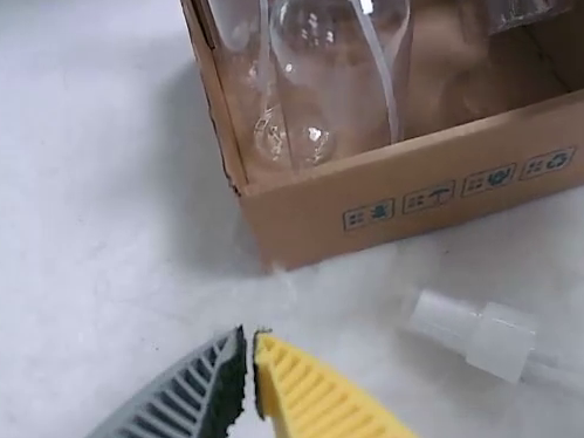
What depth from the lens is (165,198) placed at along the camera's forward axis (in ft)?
1.022

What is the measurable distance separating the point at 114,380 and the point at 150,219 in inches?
3.69

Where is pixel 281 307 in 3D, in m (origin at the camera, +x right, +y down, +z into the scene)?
(-0.005, 0.044, 0.261)

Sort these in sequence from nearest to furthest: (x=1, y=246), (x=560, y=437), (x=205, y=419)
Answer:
1. (x=205, y=419)
2. (x=560, y=437)
3. (x=1, y=246)

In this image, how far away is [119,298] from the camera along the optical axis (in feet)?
0.910

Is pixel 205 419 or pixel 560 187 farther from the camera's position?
pixel 560 187

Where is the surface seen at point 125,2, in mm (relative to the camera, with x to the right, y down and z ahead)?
(-133, -172, 429)

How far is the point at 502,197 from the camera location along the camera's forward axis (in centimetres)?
25.8

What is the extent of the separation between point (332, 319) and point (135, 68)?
243mm

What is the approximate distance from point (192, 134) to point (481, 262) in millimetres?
191

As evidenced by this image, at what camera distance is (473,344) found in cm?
22.8

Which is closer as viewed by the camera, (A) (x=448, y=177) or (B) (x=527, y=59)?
(A) (x=448, y=177)

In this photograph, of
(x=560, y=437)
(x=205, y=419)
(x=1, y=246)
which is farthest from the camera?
(x=1, y=246)

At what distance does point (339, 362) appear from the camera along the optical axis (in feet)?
0.793

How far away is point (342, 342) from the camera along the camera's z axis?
247 mm

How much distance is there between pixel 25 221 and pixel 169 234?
0.095 m

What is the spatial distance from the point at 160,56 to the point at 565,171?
278 mm

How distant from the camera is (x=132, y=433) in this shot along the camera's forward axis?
0.303 feet

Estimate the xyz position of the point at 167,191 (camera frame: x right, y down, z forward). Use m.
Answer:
(-0.074, -0.016, 0.314)

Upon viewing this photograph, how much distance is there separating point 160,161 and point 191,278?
8.9 cm

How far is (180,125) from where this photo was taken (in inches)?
13.60

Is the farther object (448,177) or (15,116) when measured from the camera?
(15,116)

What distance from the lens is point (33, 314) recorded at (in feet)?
0.916
